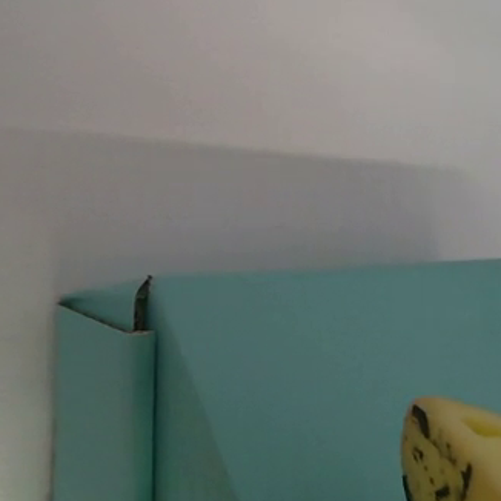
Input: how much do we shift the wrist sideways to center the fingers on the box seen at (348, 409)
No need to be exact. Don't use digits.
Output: Three centimetres right.
